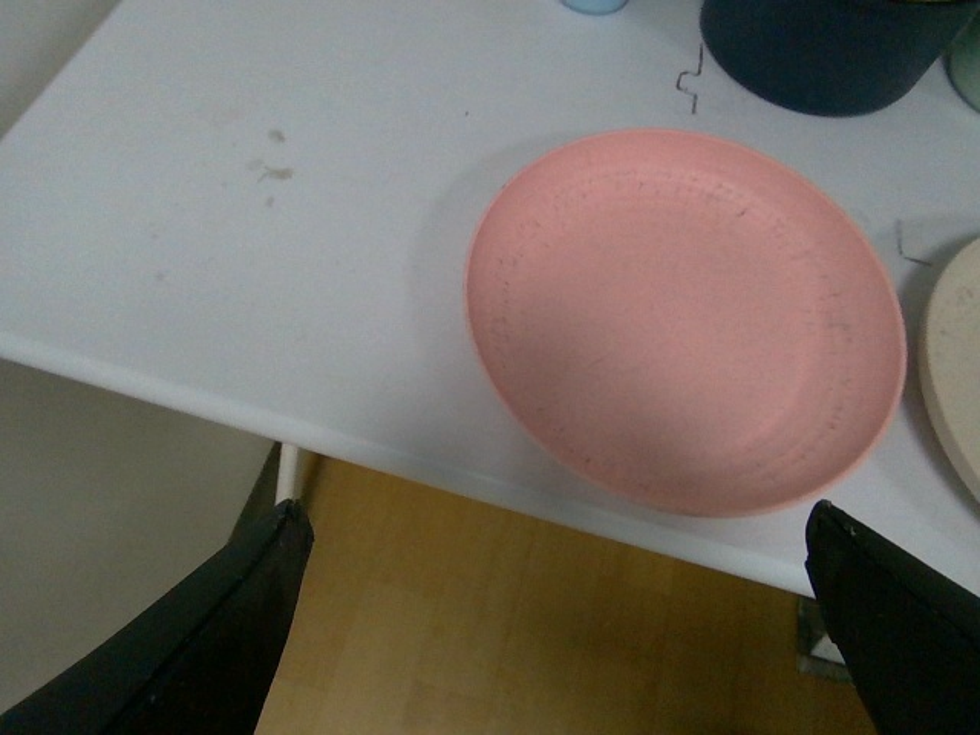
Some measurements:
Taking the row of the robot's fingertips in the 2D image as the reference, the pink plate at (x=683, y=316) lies above it.
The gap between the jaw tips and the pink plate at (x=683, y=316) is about 26.1 centimetres.
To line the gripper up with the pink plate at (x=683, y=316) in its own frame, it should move 9.8 centimetres to the right and 7.0 centimetres down.
